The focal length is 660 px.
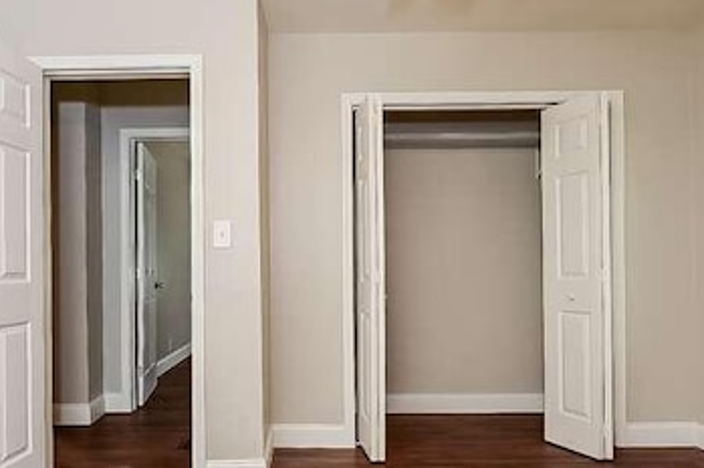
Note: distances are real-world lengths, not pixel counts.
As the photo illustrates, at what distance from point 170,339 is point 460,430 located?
148 inches

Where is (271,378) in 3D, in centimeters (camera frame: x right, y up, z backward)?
(-48, -84, -381)

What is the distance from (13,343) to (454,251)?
318 centimetres

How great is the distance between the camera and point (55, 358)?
4401 mm

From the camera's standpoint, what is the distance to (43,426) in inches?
118

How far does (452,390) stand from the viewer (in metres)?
4.88

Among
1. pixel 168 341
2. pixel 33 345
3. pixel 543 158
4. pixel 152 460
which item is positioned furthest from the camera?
pixel 168 341

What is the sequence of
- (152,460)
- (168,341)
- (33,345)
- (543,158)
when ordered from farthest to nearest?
(168,341) → (543,158) → (152,460) → (33,345)

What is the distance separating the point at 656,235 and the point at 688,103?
2.57ft

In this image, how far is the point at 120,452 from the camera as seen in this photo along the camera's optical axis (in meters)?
3.69

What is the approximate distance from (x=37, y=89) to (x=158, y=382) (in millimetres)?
3797

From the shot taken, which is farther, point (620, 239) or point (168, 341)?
point (168, 341)

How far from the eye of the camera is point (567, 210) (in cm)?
402

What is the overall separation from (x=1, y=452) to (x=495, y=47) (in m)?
3.35

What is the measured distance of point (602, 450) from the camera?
3.71m

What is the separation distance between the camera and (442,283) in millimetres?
4967

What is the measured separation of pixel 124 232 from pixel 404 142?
7.18ft

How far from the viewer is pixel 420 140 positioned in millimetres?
4817

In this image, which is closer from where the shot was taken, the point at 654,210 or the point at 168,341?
the point at 654,210

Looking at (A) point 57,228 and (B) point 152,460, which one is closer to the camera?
(B) point 152,460

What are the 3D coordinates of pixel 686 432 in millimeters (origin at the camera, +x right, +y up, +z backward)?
(1927, -1162, -4028)

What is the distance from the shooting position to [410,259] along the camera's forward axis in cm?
496

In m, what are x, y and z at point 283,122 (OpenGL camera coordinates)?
(-0.42, 0.66, -3.95)
